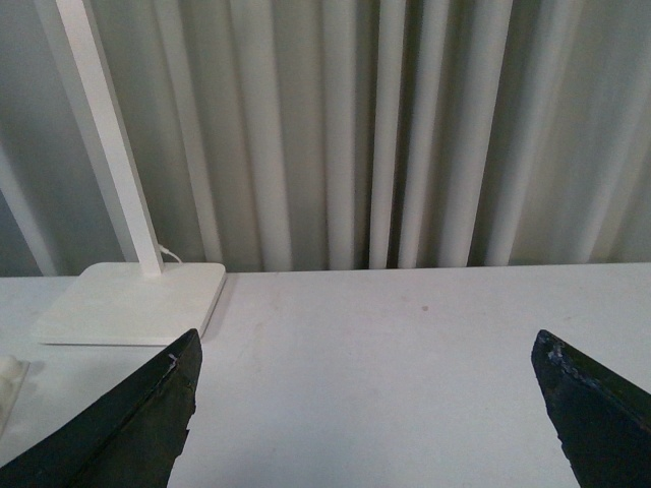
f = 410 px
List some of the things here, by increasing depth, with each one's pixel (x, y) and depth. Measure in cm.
1. white plastic object: [77, 20]; 40.0 cm
2. white plastic object: [12, 371]; 44.4 cm
3. white plastic object: [108, 303]; 53.3 cm
4. white lamp: [151, 301]; 53.5 cm
5. white curtain: [263, 134]; 55.1 cm

